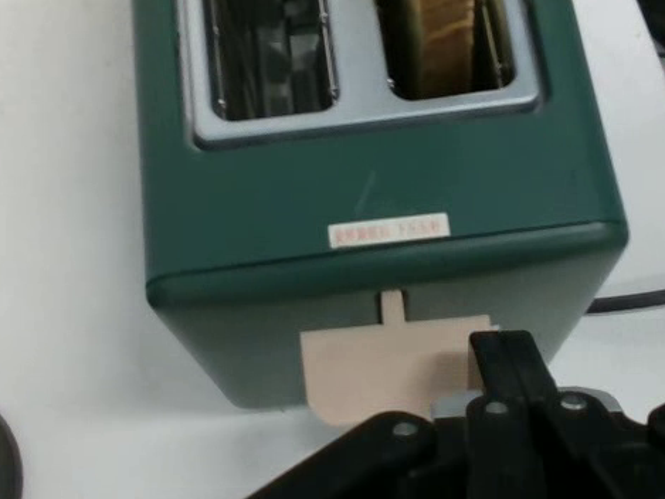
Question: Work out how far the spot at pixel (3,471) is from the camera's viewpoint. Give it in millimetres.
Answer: roughly 332 mm

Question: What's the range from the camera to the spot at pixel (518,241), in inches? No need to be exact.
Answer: roughly 8 in

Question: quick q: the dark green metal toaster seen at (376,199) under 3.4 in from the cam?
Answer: no

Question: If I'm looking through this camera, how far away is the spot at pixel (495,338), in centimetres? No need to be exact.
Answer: roughly 19 cm

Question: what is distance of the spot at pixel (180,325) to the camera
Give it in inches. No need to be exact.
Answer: roughly 9 in

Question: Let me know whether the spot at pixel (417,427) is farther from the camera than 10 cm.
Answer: yes

